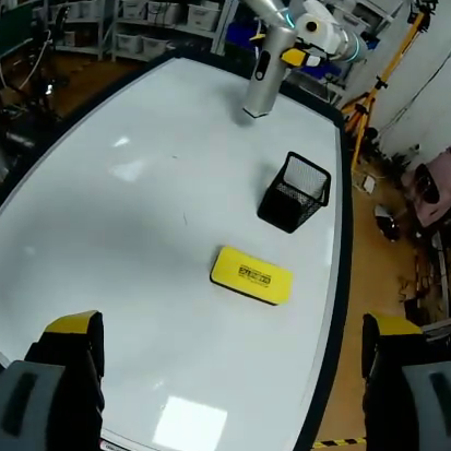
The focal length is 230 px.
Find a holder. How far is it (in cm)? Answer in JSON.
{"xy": [294, 191], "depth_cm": 30.5}
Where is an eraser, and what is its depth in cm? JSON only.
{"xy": [252, 274], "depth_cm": 30.2}
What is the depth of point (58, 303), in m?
0.225
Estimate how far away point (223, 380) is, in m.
0.240
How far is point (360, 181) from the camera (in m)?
1.904
